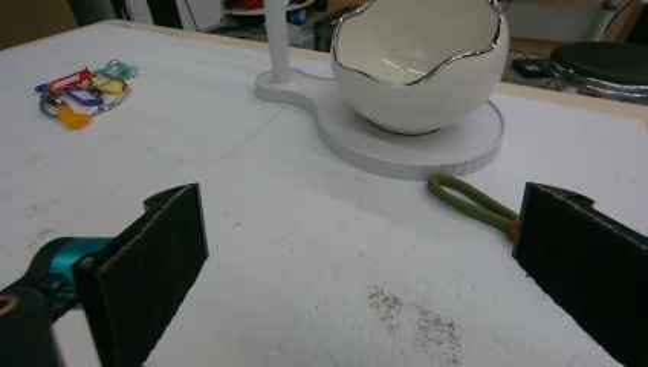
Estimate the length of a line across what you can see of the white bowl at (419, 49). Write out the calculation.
True size ≈ 12.0 cm
Edge pixels: (333, 67), (503, 67)
Size in the image = 503 − 333 = 170 px
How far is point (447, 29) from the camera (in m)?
0.280
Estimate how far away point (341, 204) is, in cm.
23.6
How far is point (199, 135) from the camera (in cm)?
30.6
